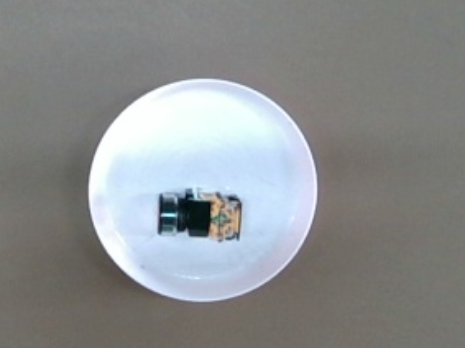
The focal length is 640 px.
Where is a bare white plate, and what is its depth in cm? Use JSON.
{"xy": [214, 135], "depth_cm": 52.1}
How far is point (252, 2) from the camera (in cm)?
50.9
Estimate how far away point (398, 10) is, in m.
0.508
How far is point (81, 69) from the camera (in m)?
0.521
